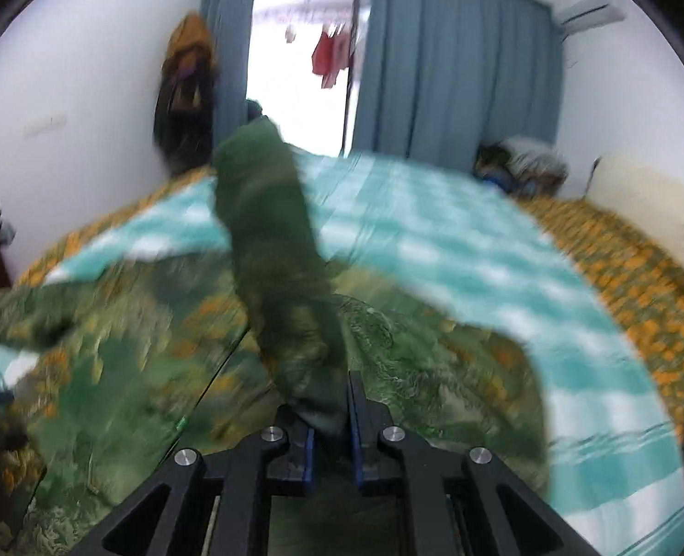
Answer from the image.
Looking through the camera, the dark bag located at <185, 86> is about 1465 millimetres away.
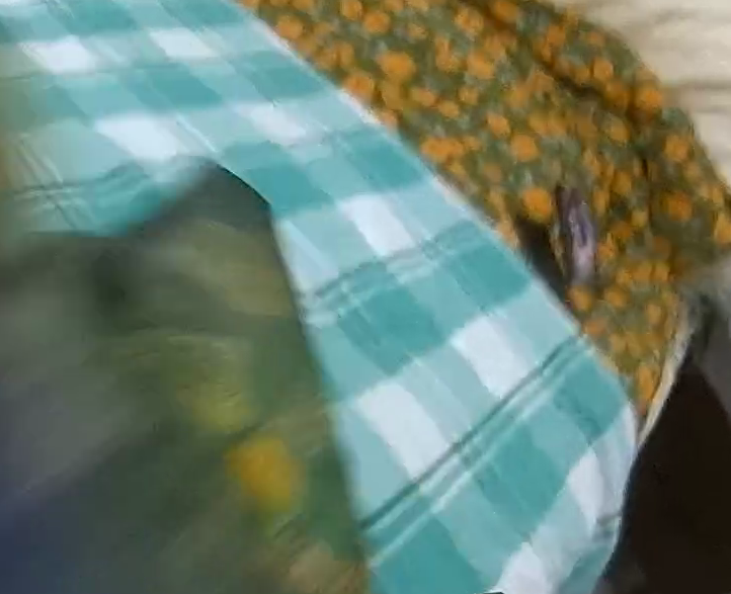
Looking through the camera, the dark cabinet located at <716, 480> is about 982 millimetres away.
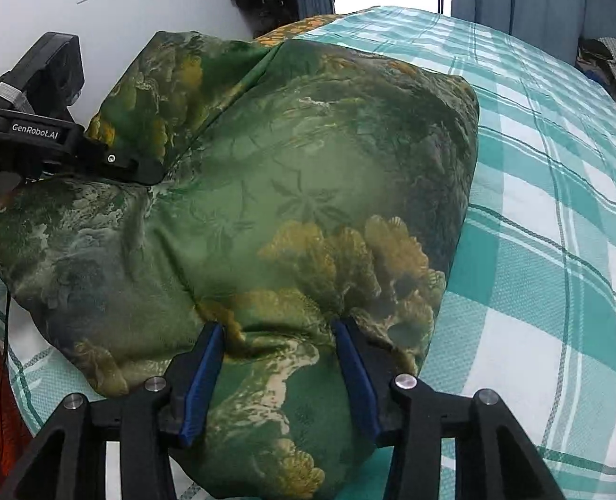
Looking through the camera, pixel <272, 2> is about 1555 millimetres away.
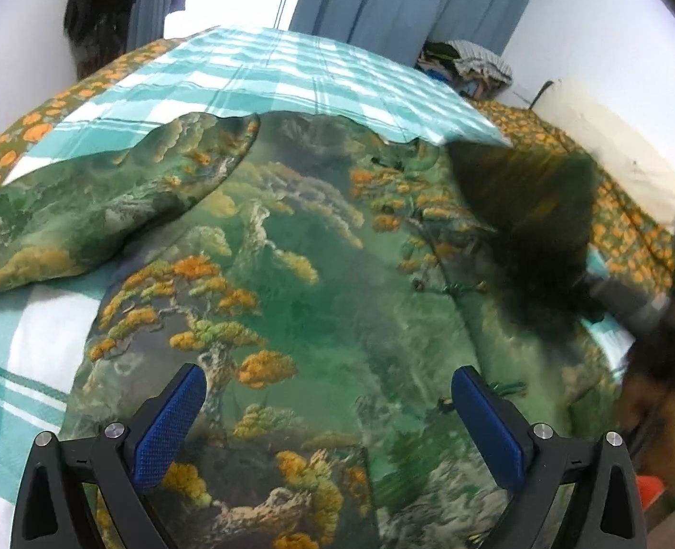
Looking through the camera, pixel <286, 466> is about 110 millimetres away.
